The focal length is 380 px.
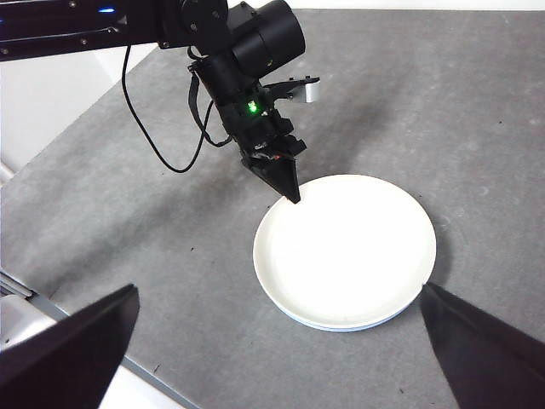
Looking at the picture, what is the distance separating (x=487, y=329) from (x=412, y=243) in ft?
1.19

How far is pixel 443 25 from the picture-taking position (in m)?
0.70

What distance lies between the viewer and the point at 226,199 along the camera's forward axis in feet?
1.88

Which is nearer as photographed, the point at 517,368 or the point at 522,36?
the point at 517,368

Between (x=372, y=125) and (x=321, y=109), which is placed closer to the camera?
(x=372, y=125)

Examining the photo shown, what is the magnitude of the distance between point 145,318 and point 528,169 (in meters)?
0.51

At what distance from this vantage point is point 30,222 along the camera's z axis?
0.66 meters

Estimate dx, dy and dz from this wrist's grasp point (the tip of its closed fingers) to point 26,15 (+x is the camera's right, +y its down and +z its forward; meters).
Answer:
(-0.192, -0.171, 0.165)

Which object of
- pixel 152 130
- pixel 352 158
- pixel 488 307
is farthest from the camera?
pixel 152 130

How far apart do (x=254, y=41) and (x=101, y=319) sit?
33.8cm

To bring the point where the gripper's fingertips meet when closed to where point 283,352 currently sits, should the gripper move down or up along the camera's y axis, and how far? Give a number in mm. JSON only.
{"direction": "down", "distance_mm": 131}

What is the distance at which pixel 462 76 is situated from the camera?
0.61 m

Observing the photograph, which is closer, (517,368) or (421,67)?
(517,368)

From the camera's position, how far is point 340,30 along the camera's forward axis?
78.8 centimetres

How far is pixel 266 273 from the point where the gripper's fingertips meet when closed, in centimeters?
34.1

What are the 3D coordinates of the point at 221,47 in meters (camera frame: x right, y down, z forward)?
(-0.056, -0.152, 0.375)

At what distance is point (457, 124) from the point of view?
0.55 m

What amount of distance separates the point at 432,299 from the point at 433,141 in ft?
1.56

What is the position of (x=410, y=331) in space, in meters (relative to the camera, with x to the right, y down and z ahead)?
(0.134, 0.132, 0.394)

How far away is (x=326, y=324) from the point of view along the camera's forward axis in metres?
0.40

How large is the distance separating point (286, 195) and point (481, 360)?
40.8 centimetres

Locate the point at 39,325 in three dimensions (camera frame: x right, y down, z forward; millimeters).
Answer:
(-320, 163, 514)

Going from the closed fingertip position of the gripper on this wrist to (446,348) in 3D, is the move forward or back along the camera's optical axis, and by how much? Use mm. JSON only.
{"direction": "back", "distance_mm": 18}

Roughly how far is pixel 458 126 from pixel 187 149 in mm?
433

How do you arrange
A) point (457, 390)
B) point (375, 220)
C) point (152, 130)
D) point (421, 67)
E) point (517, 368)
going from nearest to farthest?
1. point (517, 368)
2. point (457, 390)
3. point (375, 220)
4. point (421, 67)
5. point (152, 130)

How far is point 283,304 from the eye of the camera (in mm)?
419

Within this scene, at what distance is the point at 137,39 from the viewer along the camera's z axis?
343 millimetres
